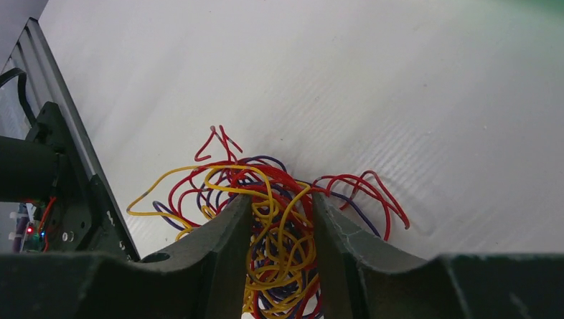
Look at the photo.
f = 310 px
1. What's the camera's distance to the spot at pixel [498, 159]? Answer in a sentence.
The camera depth at the spot at pixel [498, 159] is 5.2 inches.
2. How far is the spot at pixel [252, 210] from where the picture was taken? Answer in a sentence.
In camera coordinates, the spot at pixel [252, 210] has a depth of 5.7 inches.
3. More than 18 inches between the camera and the spot at pixel [204, 147]? Reply YES or NO.
NO
4. Work out which of the spot at pixel [430, 41] and the spot at pixel [47, 92] is closer to the camera. Answer in a sentence.
For the spot at pixel [430, 41] versus the spot at pixel [47, 92], closer to the camera is the spot at pixel [430, 41].
5. Depth of the spot at pixel [442, 249] from the viewer? Answer in a sentence.
The photo places the spot at pixel [442, 249] at a depth of 5.4 inches.
